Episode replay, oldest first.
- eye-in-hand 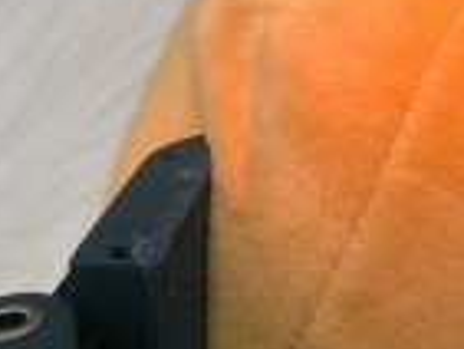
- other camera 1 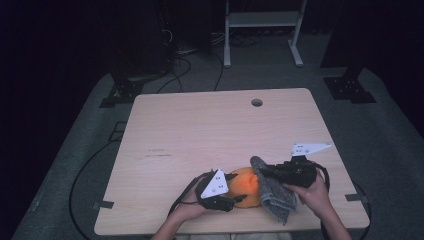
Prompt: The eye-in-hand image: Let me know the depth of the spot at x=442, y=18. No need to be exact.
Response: around 0.08 m

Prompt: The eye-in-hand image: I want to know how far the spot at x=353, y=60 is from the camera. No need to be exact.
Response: around 0.08 m

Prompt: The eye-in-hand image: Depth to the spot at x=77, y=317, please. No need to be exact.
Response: around 0.07 m

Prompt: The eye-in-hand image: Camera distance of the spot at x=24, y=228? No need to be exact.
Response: around 0.25 m

